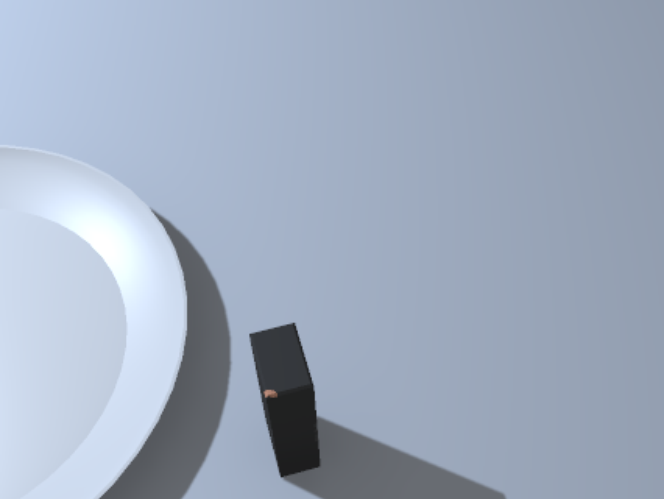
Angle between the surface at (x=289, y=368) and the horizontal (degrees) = 0
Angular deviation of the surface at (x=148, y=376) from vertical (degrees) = 64
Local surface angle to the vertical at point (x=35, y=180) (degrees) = 64
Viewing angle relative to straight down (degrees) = 37
